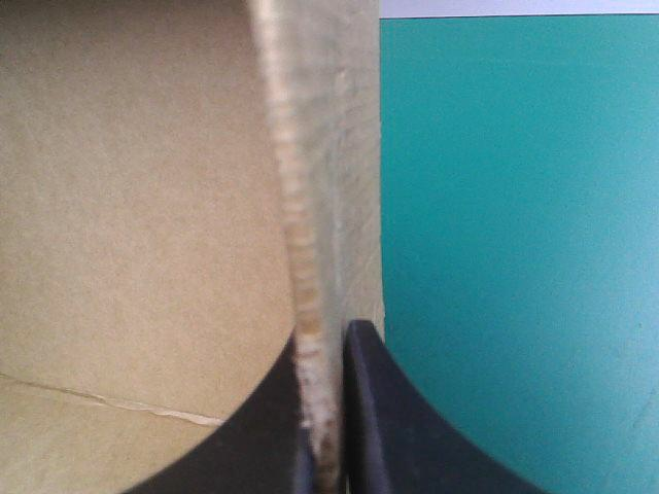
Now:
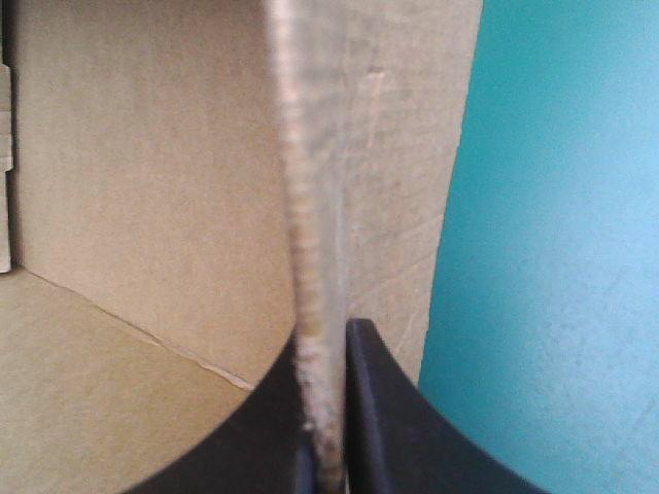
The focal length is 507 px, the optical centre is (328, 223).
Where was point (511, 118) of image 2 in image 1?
[475, 212]
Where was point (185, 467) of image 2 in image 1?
on the gripper
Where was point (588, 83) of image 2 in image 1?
[539, 179]
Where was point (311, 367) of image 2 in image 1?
moved
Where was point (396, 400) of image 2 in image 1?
on the gripper
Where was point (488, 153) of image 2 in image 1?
[457, 244]
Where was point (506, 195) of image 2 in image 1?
[472, 280]
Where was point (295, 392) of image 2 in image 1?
on the gripper
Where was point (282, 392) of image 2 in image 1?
on the gripper
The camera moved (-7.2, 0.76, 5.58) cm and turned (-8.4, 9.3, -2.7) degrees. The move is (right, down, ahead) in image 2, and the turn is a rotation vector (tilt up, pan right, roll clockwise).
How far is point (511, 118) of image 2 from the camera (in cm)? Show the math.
In image 1: (475, 212)
Lens distortion: small
Without the rotation = (475, 212) rotated by (8.4, -9.3, 2.7) degrees = (392, 143)
Parallax in x = 392 - 511 = -119 px
Pixels from centre = 392 - 328 = 64 px
Depth = (focal length * move right - pixels from centre * move ahead) / parallax = (507 * (-7.2) - 64 * 5.58) / (-119) = (-3650.4 - 357.12) / (-119) = -4007.52 / (-119) = 33.7 cm
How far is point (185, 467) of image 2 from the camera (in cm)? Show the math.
In image 1: it moves with the camera, so can't triangulate
Estimated depth ≈ 6.4 cm
